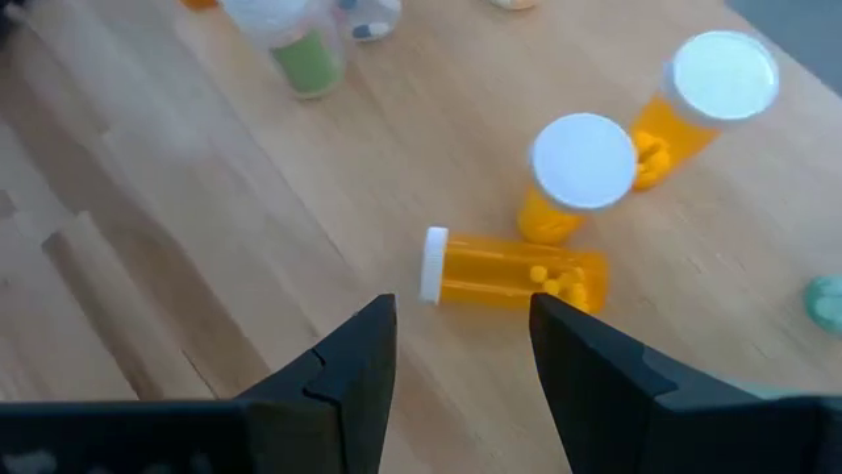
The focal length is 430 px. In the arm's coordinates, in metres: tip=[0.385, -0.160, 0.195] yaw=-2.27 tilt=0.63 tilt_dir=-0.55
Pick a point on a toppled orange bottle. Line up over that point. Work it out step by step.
Toppled orange bottle: at (512, 275)
Where the gripper would land: (472, 323)
Error right in the picture: about 0.015 m
Error up in the picture: about 0.015 m
Picture right, in the arm's axes = (cos(yaw), sin(yaw)) = (cos(-2.27), sin(-2.27)) = (-0.644, -0.765)
Picture up, in the arm's axes = (-sin(yaw), cos(yaw)) = (0.765, -0.644)
Move = error right * picture right + error up * picture up = 0.015 * (-0.644, -0.765) + 0.015 * (0.765, -0.644) = (0.002, -0.021) m
Target = tip + move = (0.385, -0.160) + (0.002, -0.021) = (0.387, -0.181) m
Distance to move = sqrt(0.002^2 + (-0.021)^2) = 0.021 m
Lined up to begin with (within 0.02 m)? 0.021 >= 0.02, so no
